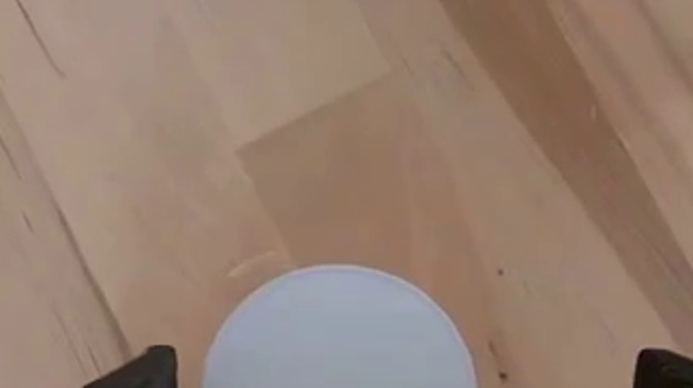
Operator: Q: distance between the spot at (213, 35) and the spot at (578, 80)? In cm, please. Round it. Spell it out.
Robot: ten centimetres
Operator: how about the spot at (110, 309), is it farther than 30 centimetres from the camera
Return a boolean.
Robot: false
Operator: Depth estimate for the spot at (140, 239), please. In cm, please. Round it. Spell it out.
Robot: eighteen centimetres
